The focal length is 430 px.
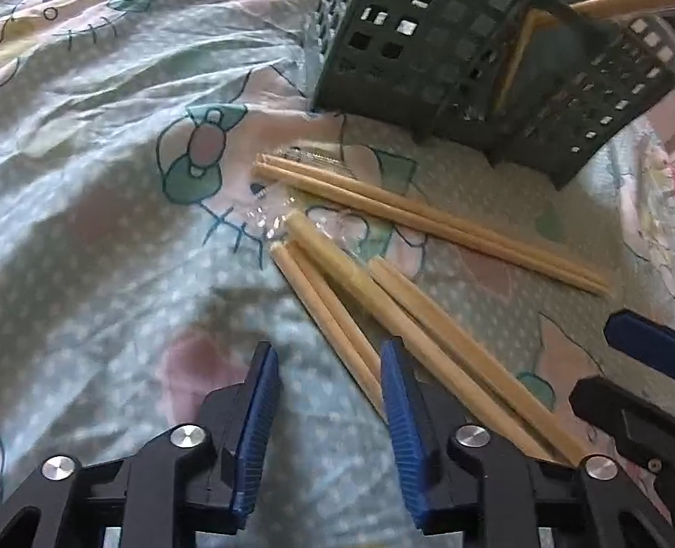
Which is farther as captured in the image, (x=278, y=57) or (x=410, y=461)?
(x=278, y=57)

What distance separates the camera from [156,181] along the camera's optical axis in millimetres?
132

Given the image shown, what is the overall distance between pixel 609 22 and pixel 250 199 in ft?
0.57

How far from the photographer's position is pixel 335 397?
0.13 metres

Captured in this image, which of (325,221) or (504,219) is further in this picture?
(504,219)

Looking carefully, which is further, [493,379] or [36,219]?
[493,379]

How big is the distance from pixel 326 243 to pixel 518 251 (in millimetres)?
100

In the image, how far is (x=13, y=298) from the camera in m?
0.10

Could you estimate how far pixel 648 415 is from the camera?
0.347 feet

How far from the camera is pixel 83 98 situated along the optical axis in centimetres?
13.9

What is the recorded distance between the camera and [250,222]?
5.65 inches

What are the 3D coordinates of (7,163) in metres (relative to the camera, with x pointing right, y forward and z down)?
(-0.114, 0.114, -0.037)

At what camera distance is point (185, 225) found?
133mm

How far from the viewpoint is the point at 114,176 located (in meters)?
0.12

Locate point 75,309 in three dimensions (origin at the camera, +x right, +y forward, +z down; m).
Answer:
(-0.074, 0.107, 0.011)

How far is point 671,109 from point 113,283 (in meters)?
0.80

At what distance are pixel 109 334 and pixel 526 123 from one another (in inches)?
8.23
